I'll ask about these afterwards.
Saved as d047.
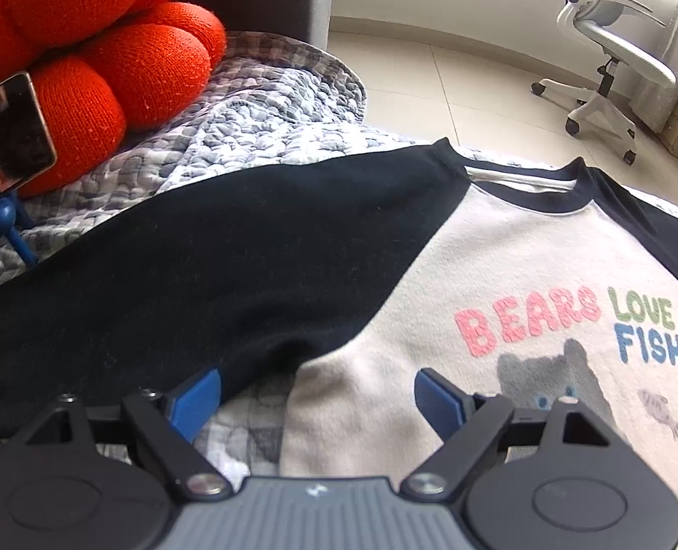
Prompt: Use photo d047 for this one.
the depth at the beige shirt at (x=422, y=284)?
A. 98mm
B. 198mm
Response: B

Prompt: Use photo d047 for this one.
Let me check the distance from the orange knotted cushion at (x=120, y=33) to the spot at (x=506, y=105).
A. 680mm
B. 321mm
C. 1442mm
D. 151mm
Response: C

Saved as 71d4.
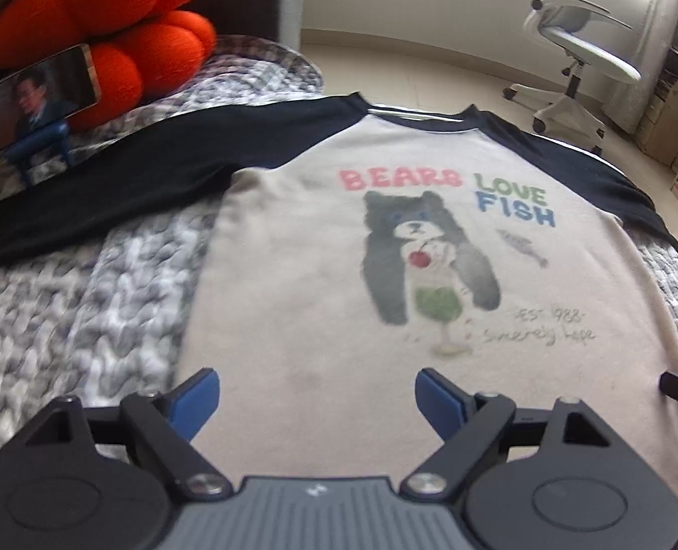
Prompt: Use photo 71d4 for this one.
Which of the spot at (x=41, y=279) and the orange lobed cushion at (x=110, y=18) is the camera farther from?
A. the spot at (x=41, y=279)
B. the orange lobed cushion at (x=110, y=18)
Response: B

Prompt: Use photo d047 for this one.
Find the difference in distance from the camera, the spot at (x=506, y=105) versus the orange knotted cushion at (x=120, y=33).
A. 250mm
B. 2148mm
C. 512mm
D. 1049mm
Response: D

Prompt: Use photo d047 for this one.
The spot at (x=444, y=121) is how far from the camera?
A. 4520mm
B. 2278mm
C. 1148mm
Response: C

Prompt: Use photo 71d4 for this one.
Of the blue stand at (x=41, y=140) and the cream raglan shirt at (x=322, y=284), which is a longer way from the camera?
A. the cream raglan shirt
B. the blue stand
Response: B

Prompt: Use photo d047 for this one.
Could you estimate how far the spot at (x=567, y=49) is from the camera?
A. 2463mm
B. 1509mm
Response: B

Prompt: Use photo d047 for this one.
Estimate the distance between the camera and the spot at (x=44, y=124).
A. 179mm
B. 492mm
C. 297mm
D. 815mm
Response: A

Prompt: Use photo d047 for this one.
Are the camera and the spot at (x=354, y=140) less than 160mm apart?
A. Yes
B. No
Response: B

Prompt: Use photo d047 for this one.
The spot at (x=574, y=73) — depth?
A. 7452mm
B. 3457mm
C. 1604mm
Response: C

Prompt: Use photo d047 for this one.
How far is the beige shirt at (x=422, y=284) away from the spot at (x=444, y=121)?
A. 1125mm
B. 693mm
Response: A

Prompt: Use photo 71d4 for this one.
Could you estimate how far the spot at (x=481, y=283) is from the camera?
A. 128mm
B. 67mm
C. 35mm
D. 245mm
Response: D

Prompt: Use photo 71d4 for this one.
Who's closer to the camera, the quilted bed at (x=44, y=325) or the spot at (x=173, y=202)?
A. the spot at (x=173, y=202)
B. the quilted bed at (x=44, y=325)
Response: B

